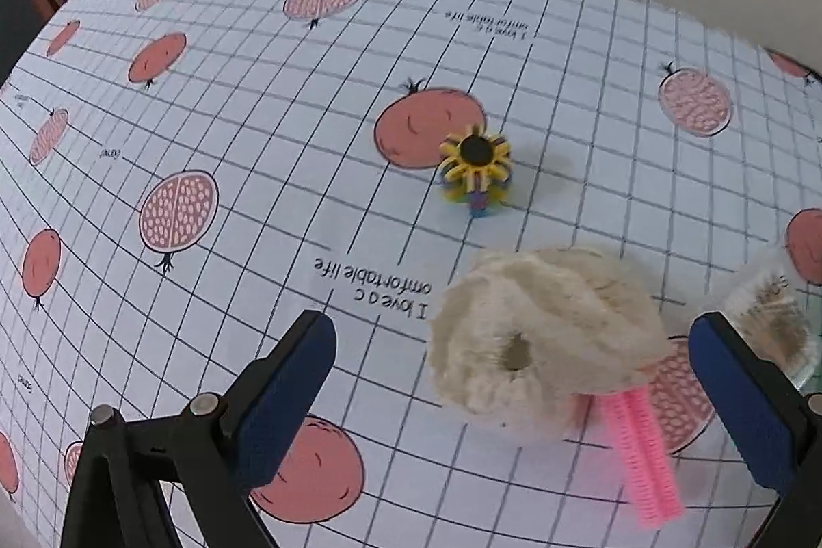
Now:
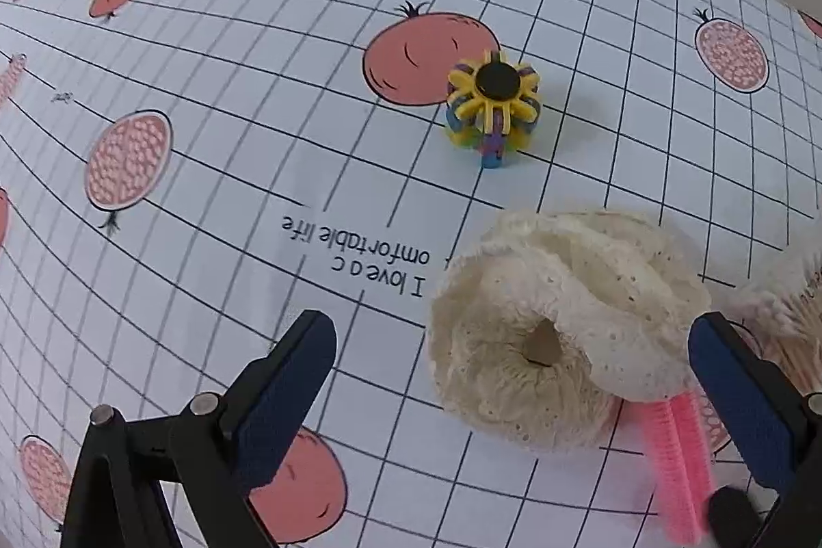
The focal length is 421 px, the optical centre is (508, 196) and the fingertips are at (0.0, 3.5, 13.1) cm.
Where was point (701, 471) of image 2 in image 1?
[661, 465]
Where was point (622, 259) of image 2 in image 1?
[570, 286]
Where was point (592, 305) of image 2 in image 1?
[549, 322]
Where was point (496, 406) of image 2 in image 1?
[483, 404]
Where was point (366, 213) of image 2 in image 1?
[381, 254]
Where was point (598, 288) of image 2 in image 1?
[552, 308]
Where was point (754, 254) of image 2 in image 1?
[711, 277]
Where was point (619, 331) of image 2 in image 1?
[572, 342]
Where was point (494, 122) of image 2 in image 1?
[475, 183]
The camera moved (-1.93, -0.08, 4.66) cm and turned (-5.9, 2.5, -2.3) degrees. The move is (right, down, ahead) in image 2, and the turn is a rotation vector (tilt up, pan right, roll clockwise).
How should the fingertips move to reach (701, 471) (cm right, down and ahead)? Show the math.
In image 1: (661, 465)
Lens distortion: too large to triangulate
Estimated depth ≈ 12.8 cm
Right of the camera ≈ 7.7 cm
Down from the camera ≈ 10.9 cm
From the fingertips = (right, down, depth) - fingertips = (7.7, 10.9, 12.8) - (0.0, 3.5, 13.1) = (7.7, 7.4, -0.3) cm
If I closed now, would that point be between the fingertips? no
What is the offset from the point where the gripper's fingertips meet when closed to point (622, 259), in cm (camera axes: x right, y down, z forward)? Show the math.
In image 1: (570, 286)
Lens distortion: small
With the camera's turn undone = (570, 286) rotated by (5.9, -2.5, 2.3) degrees = (548, 243)
Parallax in x = 548 - 622 = -74 px
Pixels from centre = 548 - 508 = 40 px
Depth = (focal length × move right - pixels from centre × move ahead) / parallax = (421 × (-1.93) - 40 × 4.66) / (-74) = (-812.53 - 186.4) / (-74) = -998.93 / (-74) = 13.5 cm
Right of the camera ≈ 3.8 cm
Down from the camera ≈ 2.1 cm
From the fingertips = (right, down, depth) - fingertips = (3.8, 2.1, 13.5) - (0.0, 3.5, 13.1) = (3.8, -1.4, 0.4) cm
If I closed now, would that point be between the fingertips? maybe
